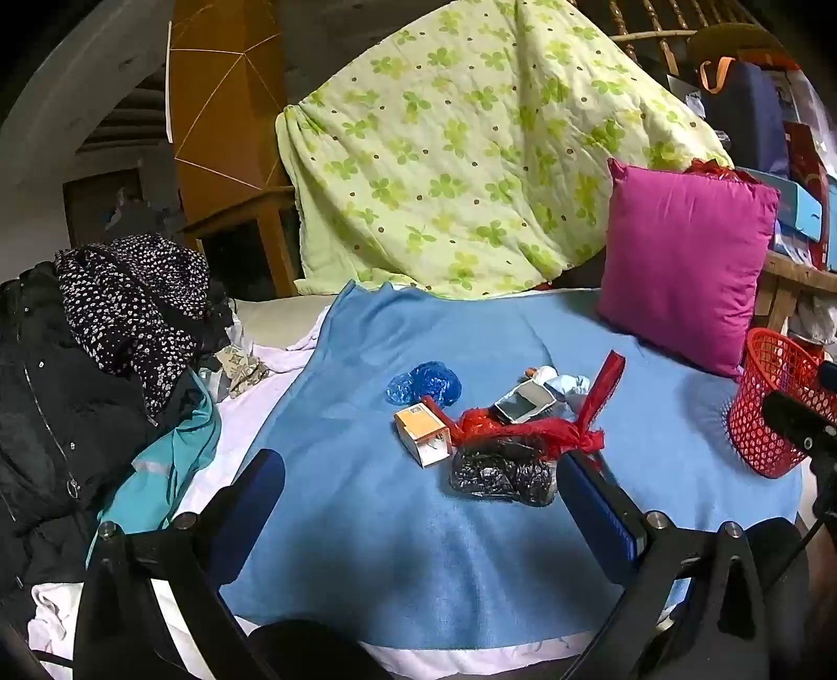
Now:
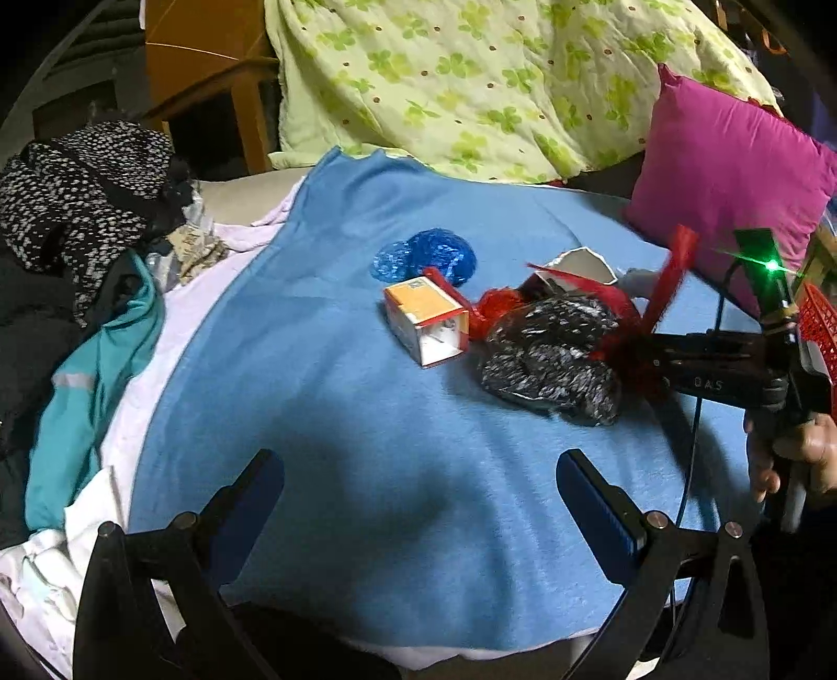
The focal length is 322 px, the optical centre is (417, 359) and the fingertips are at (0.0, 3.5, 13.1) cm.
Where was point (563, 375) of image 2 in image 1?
[510, 471]
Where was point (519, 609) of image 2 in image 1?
[487, 620]
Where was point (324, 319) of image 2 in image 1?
[353, 435]
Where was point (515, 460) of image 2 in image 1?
[483, 526]
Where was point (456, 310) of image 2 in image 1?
[442, 428]
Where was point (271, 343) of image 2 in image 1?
[314, 453]
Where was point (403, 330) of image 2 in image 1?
[408, 442]
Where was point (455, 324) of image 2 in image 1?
[443, 436]
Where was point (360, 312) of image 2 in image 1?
[379, 430]
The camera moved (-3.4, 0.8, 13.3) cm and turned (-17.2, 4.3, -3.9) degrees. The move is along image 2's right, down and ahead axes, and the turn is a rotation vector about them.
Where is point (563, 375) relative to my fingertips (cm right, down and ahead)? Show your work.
In image 1: (510, 471)
Lens distortion: small
With the camera's turn undone = (510, 471) rotated by (17.2, -4.3, 3.9) degrees = (476, 374)
Shift in x = 476 - 563 = -87 px
Pixels from centre = 476 - 417 = 59 px
Depth = (focal length * move right - pixels from centre * move ahead) / shift = (322 * (-3.4) - 59 * 13.3) / (-87) = (-1094.8 - 784.7) / (-87) = -1879.5 / (-87) = 21.6 cm
Right of the camera ≈ 10.6 cm
Down from the camera ≈ 1.2 cm
From the fingertips = (right, down, depth) - fingertips = (10.6, 1.2, 21.6) - (0.0, 3.5, 13.1) = (10.6, -2.3, 8.5) cm
Between the fingers? no
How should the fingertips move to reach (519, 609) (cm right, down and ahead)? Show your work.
In image 1: (487, 620)
Lens distortion: too large to triangulate
Depth ≈ 14.9 cm
Right of the camera ≈ 6.4 cm
Down from the camera ≈ 15.7 cm
From the fingertips = (right, down, depth) - fingertips = (6.4, 15.7, 14.9) - (0.0, 3.5, 13.1) = (6.4, 12.2, 1.8) cm
Between the fingers? no
